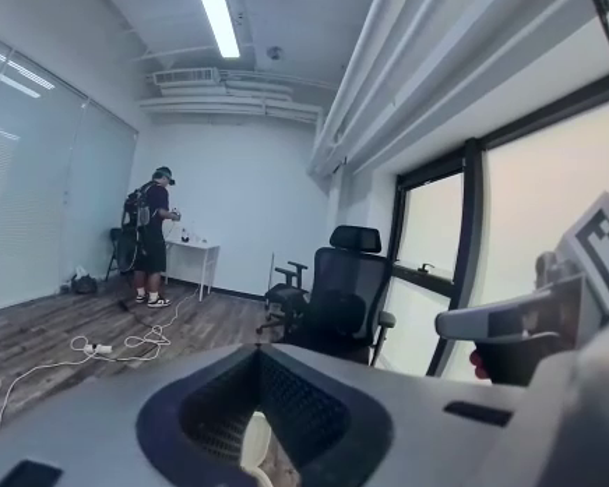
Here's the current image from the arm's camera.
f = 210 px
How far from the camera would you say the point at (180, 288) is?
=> about 9.0 ft
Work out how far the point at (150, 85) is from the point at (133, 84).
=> about 1.4 ft
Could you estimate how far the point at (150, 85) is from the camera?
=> about 7.6 ft
